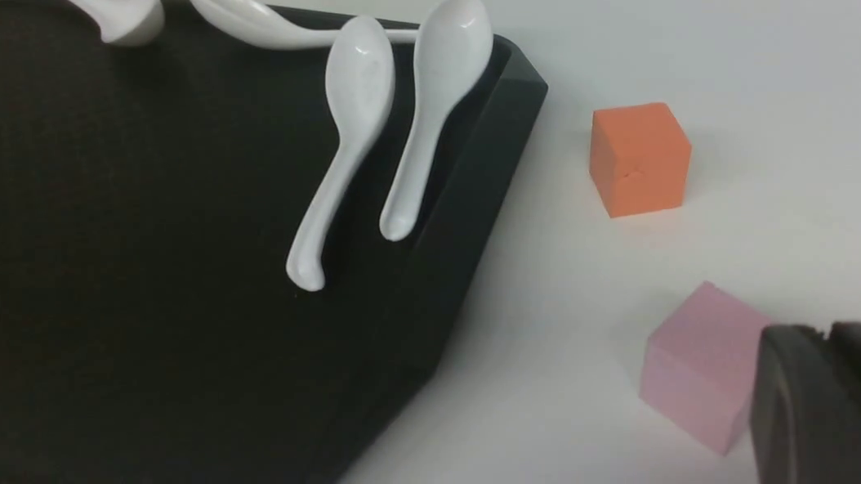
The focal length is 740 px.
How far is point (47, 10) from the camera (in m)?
0.48
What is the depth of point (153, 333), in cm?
28.8
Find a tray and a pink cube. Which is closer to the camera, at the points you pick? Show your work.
Tray: pixel (145, 223), depth ~ 33.3 cm
Pink cube: pixel (693, 369), depth ~ 23.0 cm
Compare the depths: 23.0 < 33.3
Closer to the camera: pink cube
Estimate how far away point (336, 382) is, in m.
0.27
